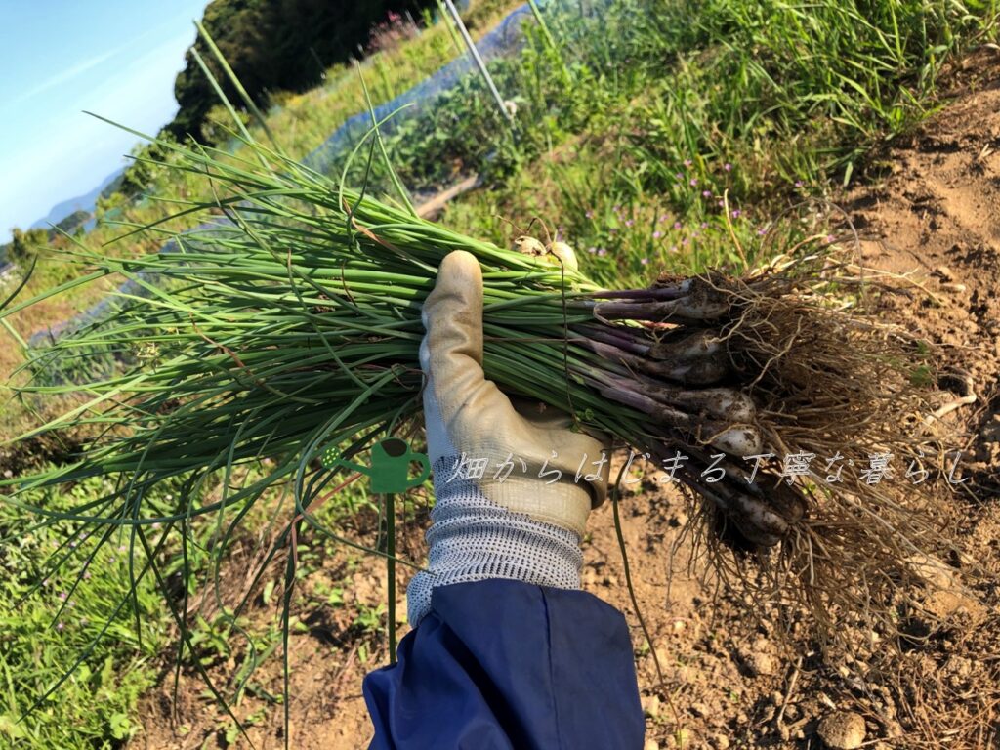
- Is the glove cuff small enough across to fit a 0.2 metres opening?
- yes
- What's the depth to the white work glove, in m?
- Measured from the camera, the white work glove is 0.485 metres away.
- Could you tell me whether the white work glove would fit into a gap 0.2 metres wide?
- yes
